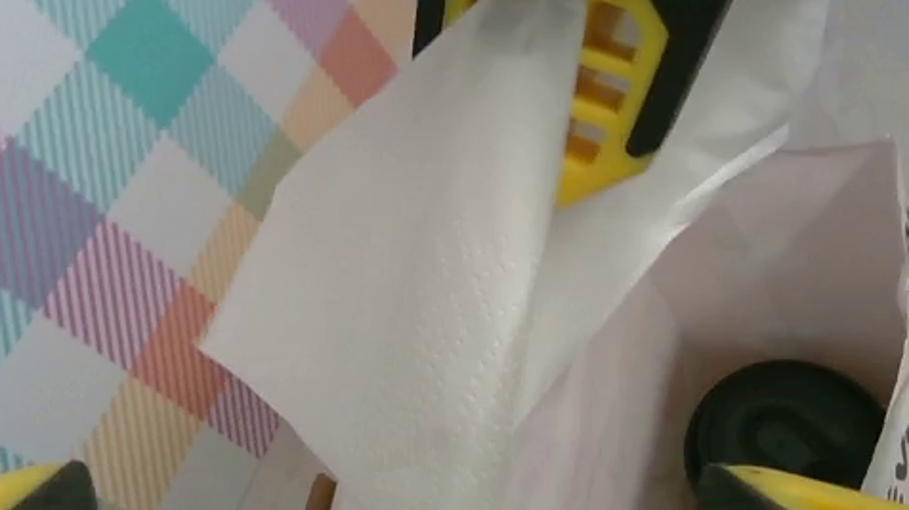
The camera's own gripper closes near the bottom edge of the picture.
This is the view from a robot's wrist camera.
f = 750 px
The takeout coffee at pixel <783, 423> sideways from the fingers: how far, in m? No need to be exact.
0.18 meters right
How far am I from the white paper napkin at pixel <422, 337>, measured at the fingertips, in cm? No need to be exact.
3 centimeters
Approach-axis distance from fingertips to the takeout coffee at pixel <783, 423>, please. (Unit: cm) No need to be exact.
19 centimeters
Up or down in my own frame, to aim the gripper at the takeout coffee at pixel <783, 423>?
down
